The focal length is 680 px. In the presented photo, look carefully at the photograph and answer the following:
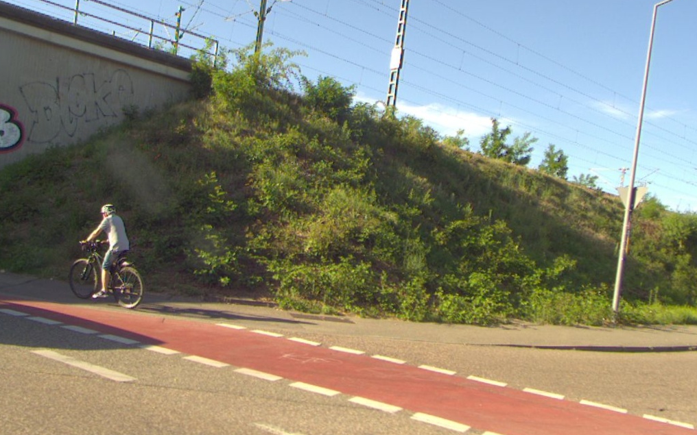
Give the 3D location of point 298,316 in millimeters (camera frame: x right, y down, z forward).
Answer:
(-950, 1794, 12606)

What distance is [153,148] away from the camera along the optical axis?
18.1 m

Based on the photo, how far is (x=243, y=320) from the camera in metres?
11.4

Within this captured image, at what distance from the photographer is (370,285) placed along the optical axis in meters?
14.9

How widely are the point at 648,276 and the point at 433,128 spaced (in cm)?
1223

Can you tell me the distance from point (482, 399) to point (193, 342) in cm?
363

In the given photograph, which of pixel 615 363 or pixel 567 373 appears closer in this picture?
pixel 567 373

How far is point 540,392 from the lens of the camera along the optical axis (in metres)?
8.58

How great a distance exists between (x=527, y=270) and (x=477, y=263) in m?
2.09

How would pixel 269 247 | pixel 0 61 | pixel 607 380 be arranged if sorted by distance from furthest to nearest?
pixel 0 61 → pixel 269 247 → pixel 607 380

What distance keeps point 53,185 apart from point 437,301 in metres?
9.95

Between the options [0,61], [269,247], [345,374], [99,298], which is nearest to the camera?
[345,374]

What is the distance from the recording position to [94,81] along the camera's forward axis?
21325mm

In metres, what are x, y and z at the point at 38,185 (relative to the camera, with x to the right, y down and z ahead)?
(-8.12, -0.82, 17.17)

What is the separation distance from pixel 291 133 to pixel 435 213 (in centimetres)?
527

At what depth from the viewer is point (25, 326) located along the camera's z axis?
804 centimetres

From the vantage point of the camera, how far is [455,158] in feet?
101

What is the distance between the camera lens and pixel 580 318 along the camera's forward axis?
17772 mm

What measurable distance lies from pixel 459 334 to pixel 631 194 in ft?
27.5

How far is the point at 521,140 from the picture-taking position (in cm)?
5456

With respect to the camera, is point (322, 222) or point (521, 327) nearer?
point (521, 327)

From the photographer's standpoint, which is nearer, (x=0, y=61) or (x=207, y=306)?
(x=207, y=306)

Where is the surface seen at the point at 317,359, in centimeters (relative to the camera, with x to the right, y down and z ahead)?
(-40, 178, 874)
